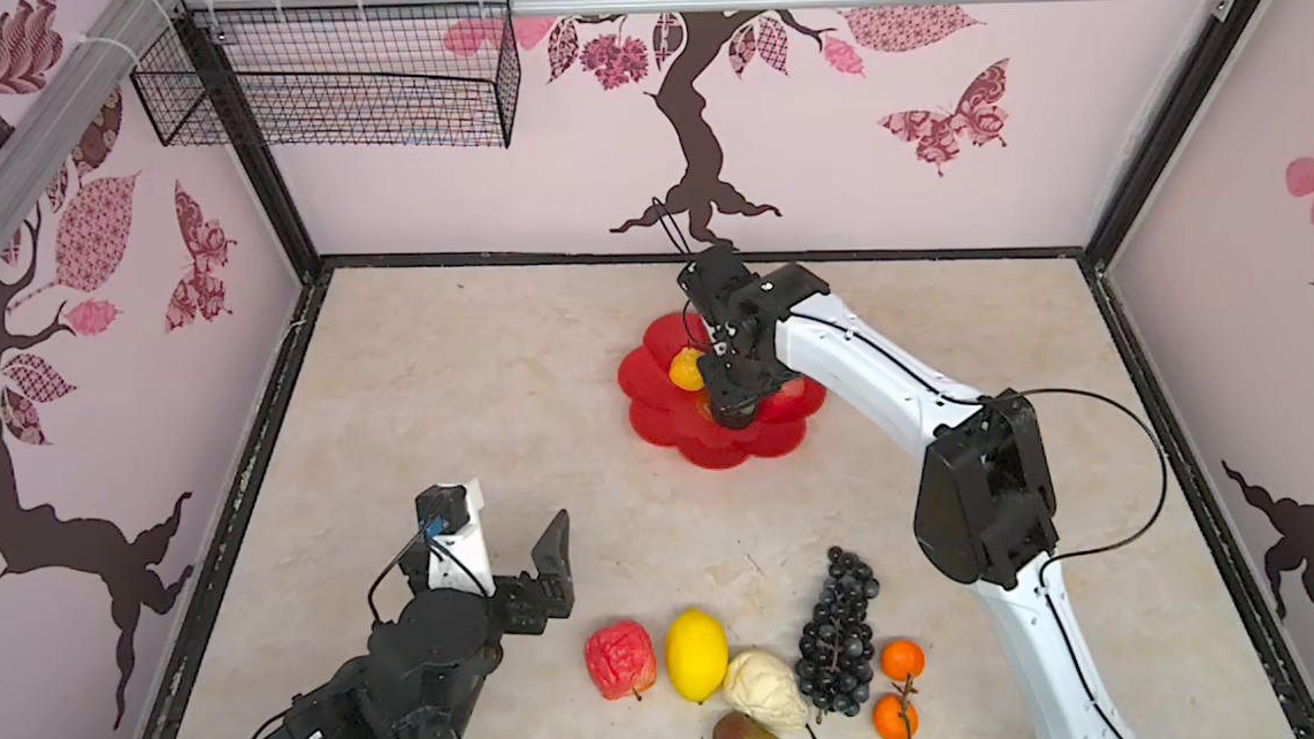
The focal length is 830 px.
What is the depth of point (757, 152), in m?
1.160
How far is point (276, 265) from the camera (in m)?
1.215
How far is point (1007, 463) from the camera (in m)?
0.646
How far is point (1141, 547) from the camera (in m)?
0.578
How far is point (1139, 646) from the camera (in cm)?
87.4
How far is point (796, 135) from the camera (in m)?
1.143
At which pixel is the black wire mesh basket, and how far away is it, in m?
(319, 51), 0.952 m
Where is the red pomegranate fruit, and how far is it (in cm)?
(623, 658), 80.7 cm
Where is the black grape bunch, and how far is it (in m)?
(834, 650), 0.841 m
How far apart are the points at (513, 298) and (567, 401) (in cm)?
20.1
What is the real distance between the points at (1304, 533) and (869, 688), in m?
0.527
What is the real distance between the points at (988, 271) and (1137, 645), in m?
0.541
